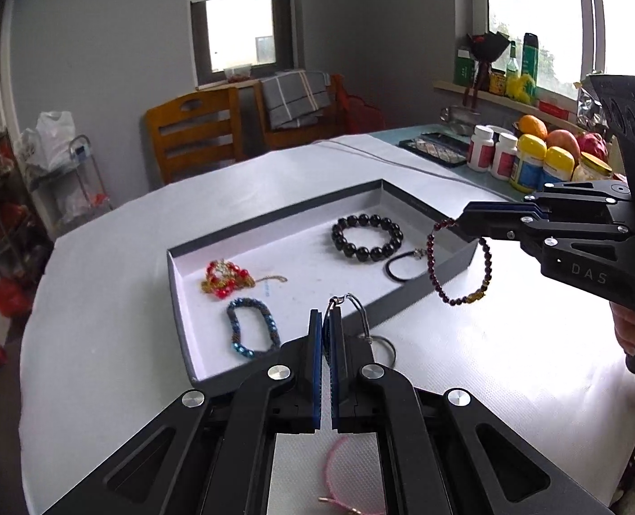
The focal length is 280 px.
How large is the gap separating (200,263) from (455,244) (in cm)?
29.4

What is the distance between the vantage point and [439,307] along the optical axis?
0.805ft

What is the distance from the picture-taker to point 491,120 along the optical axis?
2.520ft

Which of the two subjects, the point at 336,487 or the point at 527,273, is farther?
the point at 527,273

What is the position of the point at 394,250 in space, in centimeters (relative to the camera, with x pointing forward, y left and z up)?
(29.7, -8.5, 0.8)

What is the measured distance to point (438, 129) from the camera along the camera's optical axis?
0.734 metres

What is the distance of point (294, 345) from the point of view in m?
0.097

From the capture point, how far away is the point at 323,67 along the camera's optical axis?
45.38 inches

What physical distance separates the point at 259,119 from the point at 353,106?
42.6cm

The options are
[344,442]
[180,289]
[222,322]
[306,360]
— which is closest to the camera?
[306,360]

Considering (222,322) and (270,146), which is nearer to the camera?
(222,322)

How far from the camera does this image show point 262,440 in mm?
54

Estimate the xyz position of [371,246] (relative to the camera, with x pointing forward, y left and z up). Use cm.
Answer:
(31.9, -6.2, 1.3)

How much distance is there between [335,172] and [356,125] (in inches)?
32.01

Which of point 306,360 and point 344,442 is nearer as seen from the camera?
point 306,360

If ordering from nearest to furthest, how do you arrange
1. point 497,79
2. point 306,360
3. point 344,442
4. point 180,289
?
point 306,360 → point 344,442 → point 180,289 → point 497,79

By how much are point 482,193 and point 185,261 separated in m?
0.473

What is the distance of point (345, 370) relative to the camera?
81mm

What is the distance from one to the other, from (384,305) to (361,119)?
1139mm

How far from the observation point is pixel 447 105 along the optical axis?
3.023 ft

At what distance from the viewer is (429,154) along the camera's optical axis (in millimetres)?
537

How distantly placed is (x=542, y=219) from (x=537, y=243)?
3.1 centimetres

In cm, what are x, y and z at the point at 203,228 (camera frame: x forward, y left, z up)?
(37.6, 16.5, 4.0)
